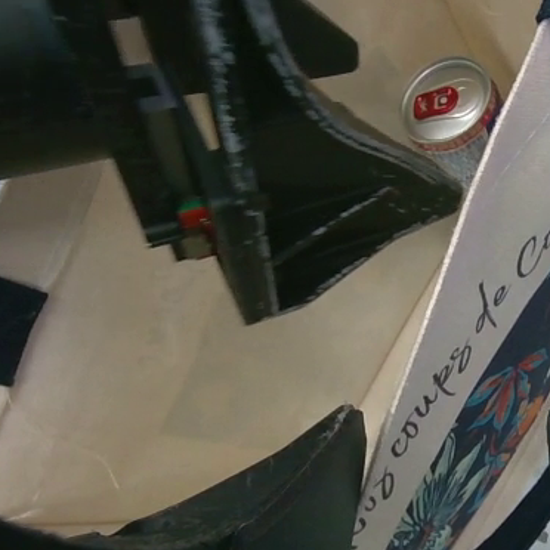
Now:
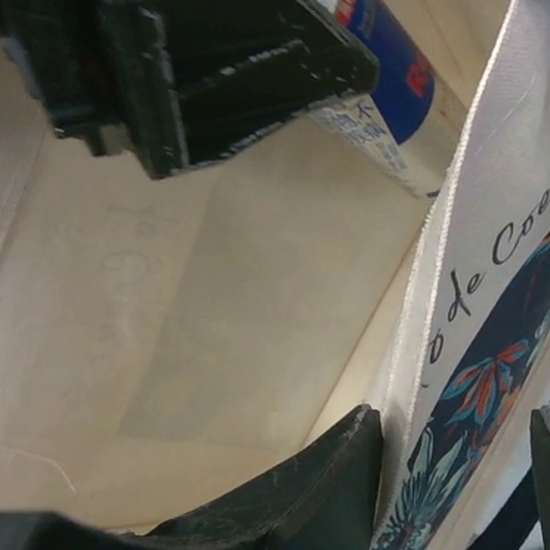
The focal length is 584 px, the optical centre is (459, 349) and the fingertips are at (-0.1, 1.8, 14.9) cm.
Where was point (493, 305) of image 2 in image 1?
[516, 316]
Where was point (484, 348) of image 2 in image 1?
[506, 357]
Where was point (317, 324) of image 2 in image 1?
[351, 335]
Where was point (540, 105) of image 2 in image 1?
out of view
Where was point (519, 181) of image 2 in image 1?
[541, 197]
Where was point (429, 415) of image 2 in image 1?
[454, 422]
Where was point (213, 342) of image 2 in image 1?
[252, 348]
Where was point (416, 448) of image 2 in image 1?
[439, 452]
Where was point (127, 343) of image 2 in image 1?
[172, 347]
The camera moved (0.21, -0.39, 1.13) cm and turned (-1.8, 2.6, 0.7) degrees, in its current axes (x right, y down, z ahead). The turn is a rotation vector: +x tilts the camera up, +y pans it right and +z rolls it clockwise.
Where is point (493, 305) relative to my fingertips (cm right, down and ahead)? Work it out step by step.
In image 1: (516, 316)
Lens distortion: small
With the camera's turn undone = (516, 316) rotated by (1.8, -2.6, -0.7) degrees = (489, 297)
Parallax in y = 297 - 305 = -8 px, too small to triangulate
Estimated depth ≈ 16.1 cm
Right of the camera = (x - centre x) * depth / focal length = (493 - 459) * 16.1 / 584 = 0.9 cm
Down from the camera = (y - centre y) * depth / focal length = (305 - 349) * 16.1 / 584 = -1.2 cm
Offset = (right, down, depth) - fingertips = (0.9, -1.2, 16.1) - (-0.1, 1.8, 14.9) = (1.0, -3.0, 1.2) cm
If I closed now, would that point be between the fingertips? no
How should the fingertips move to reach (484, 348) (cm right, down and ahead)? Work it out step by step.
In image 1: (506, 357)
Lens distortion: too large to triangulate
Estimated depth ≈ 16.7 cm
Right of the camera = (x - centre x) * depth / focal length = (484 - 459) * 16.7 / 584 = 0.7 cm
Down from the camera = (y - centre y) * depth / focal length = (348 - 349) * 16.7 / 584 = 0.0 cm
Offset = (right, down, depth) - fingertips = (0.7, 0.0, 16.7) - (-0.1, 1.8, 14.9) = (0.8, -1.8, 1.8) cm
If I closed now, would that point be between the fingertips? no
